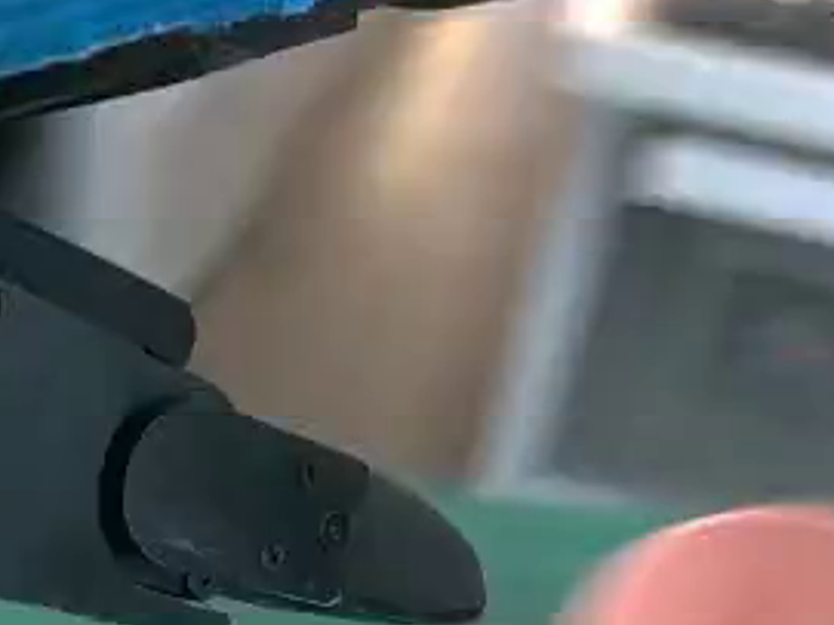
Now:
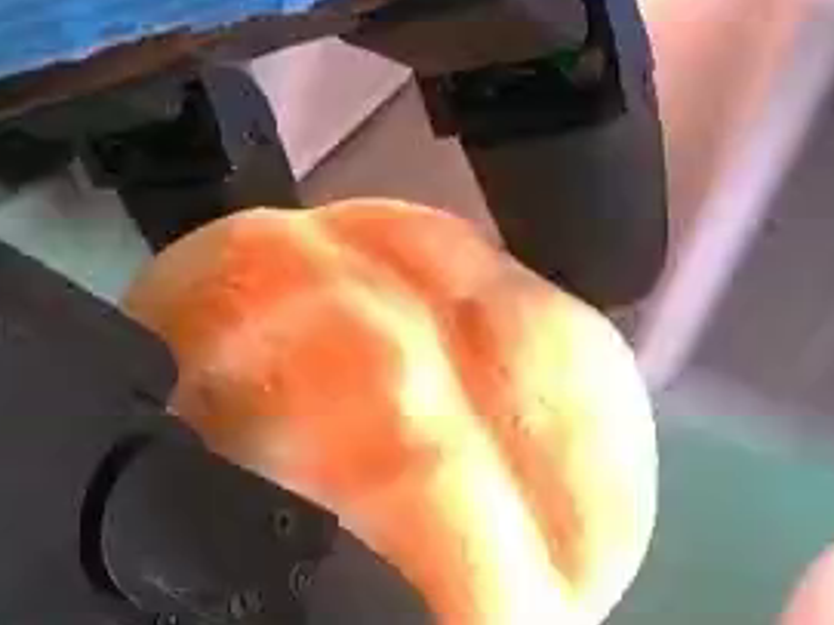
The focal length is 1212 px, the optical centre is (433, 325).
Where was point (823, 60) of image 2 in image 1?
[606, 147]
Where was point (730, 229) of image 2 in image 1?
[555, 314]
